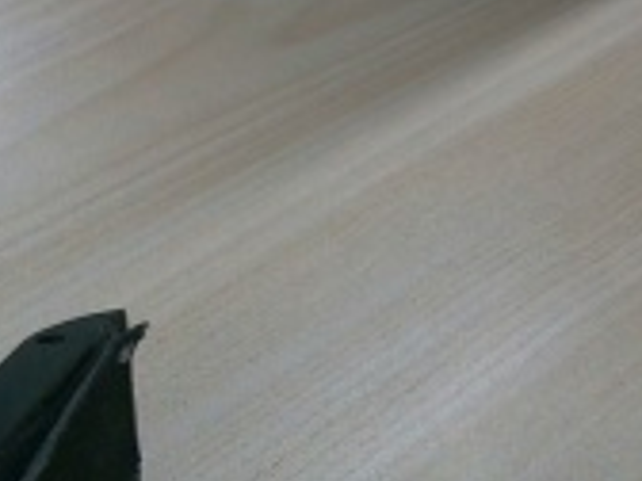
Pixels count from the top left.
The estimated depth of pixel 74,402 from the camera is 7.8 cm.
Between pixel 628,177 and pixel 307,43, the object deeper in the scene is pixel 307,43.
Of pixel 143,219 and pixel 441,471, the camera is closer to pixel 441,471.
